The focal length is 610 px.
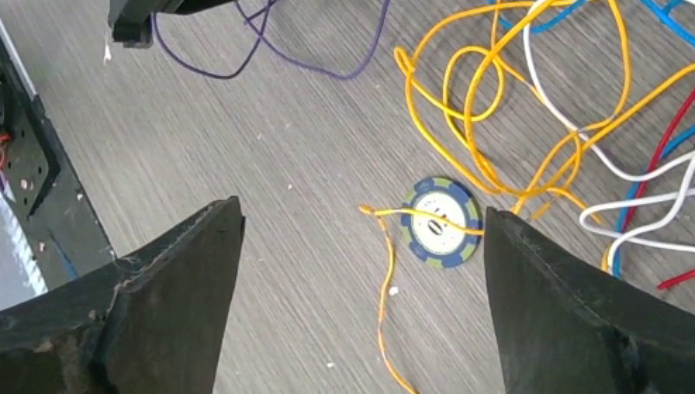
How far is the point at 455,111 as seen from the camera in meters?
0.25

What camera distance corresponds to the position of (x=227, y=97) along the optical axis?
353mm

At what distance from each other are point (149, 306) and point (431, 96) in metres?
0.19

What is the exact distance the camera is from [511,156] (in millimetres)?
244

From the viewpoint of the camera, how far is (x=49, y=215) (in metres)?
0.51

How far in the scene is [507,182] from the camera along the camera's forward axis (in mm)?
247

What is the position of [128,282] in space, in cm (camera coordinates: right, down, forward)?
(-3.4, 1.3, 9.6)

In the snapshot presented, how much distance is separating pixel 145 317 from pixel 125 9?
0.521ft

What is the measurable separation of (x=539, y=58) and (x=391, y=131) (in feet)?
0.25

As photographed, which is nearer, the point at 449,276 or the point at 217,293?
the point at 217,293

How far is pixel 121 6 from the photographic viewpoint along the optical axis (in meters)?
0.22

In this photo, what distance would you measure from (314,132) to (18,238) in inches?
14.39

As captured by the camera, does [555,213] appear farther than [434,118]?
No

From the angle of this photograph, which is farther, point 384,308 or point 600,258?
point 384,308

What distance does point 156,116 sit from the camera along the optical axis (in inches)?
15.72

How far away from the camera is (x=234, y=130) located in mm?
351

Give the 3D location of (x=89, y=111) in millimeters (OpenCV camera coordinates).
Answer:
(-191, -64, 455)
